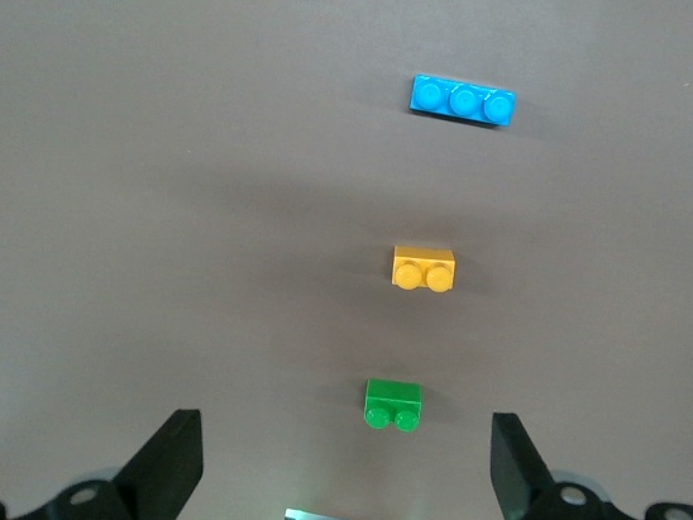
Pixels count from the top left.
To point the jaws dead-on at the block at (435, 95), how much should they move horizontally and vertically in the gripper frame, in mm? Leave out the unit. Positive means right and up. [+61, +166]
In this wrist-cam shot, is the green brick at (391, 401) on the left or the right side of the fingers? right
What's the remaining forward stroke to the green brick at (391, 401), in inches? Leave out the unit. 15
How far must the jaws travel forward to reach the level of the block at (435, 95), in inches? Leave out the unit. 12
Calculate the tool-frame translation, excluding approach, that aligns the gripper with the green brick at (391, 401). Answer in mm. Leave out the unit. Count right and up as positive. [+23, -156]
